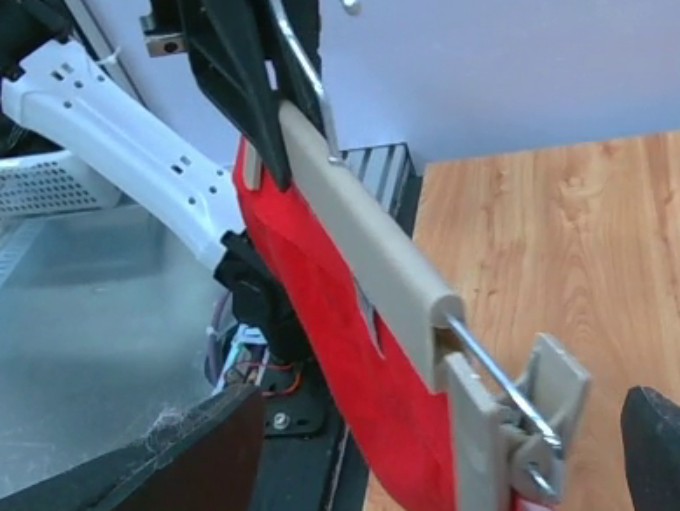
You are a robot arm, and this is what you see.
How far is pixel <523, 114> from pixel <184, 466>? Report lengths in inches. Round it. 31 in.
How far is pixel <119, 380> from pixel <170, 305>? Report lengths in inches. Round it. 4 in.
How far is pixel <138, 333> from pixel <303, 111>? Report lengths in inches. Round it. 21 in.
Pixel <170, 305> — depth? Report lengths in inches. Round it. 32 in.
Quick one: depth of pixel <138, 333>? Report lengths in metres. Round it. 0.80 m.
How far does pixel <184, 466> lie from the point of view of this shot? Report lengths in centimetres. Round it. 11 cm.
